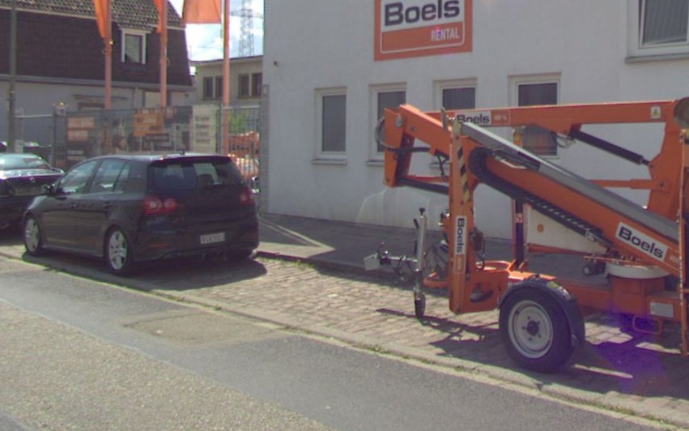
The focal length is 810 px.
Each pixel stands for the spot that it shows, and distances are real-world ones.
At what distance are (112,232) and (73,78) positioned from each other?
28927 millimetres

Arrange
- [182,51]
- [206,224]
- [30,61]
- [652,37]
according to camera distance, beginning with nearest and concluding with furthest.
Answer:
[652,37]
[206,224]
[30,61]
[182,51]

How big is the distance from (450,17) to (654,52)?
3156mm

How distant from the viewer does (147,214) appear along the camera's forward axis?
32.1ft

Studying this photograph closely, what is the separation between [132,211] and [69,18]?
30.1 m

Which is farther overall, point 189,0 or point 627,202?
point 189,0

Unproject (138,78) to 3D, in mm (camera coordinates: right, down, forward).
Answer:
(-9354, -6172, 38518)

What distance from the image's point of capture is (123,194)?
9.78 metres

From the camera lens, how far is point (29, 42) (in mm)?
35793

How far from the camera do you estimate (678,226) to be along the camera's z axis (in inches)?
204

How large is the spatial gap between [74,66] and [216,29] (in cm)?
2234

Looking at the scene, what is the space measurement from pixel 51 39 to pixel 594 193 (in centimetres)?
3464

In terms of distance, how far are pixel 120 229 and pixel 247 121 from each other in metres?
5.34

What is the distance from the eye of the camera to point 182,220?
994cm

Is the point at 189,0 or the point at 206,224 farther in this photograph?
the point at 189,0

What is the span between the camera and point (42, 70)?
117 ft

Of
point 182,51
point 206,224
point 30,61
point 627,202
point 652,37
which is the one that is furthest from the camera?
point 182,51

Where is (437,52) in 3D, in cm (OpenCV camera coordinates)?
(128, -217, 1088)

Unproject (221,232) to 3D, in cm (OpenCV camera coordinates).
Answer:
(-142, 17, 1006)

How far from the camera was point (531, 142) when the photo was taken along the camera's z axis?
6.13 m

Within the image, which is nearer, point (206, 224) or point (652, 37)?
point (652, 37)

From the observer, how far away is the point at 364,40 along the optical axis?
12056mm

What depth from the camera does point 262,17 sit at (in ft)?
46.2
